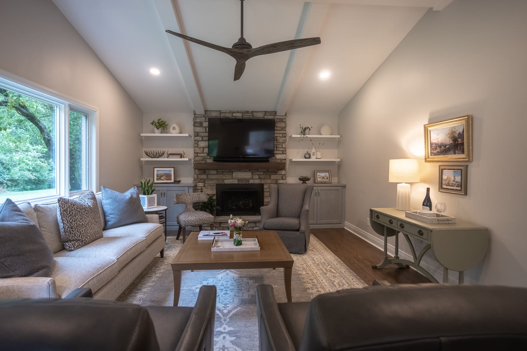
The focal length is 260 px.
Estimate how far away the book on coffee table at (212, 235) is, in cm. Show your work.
Edges: (198, 235), (229, 235)
Actual span ≈ 35.9 cm
Span in the image = 229 - 198 = 31 px
Distance = focal length * actual span / span in the image = 260 * 35.9 / 31 = 301.1 cm
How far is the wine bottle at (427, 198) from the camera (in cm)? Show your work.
Edges: (427, 187), (427, 210)
Actual span ≈ 25.0 cm
Span in the image = 210 - 187 = 23 px
Distance = focal length * actual span / span in the image = 260 * 25.0 / 23 = 282.6 cm
